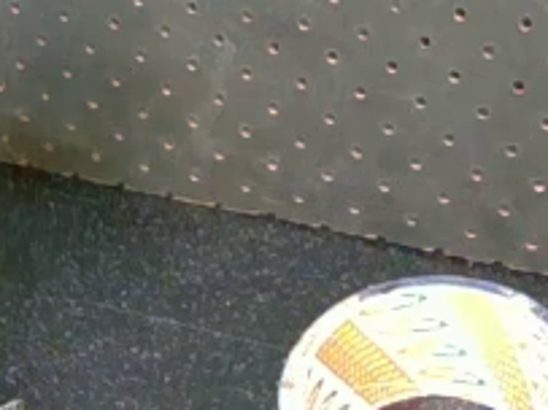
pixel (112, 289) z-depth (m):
0.375
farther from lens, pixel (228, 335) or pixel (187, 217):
pixel (187, 217)
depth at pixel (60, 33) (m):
0.420
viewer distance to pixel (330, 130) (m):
0.377
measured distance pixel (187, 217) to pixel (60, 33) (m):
0.101
